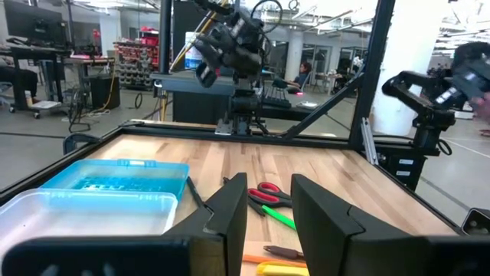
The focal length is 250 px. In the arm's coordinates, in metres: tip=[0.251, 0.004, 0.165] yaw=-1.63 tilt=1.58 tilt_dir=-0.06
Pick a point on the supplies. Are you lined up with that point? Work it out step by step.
Supplies: pixel (272, 194)
Where the gripper would land if lowered vertically: below the picture
Offset right in the picture ≈ 0.053 m
Offset up in the picture ≈ 0.291 m
Picture right, in the arm's axes = (cos(yaw), sin(yaw)) = (cos(-1.63), sin(-1.63)) = (-0.059, -0.998)
Picture up, in the arm's axes = (-sin(yaw), cos(yaw)) = (0.998, -0.059)
Move = offset right × picture right + offset up × picture up = 0.053 × (-0.059, -0.998) + 0.291 × (0.998, -0.059) = (0.287, -0.070) m
Target = tip + move = (0.251, 0.004) + (0.287, -0.070) = (0.538, -0.066) m
Length of the move = √(0.287² + (-0.070)²) = 0.295 m
Lined up (within 0.02 m)? 0.295 ≥ 0.02, so no
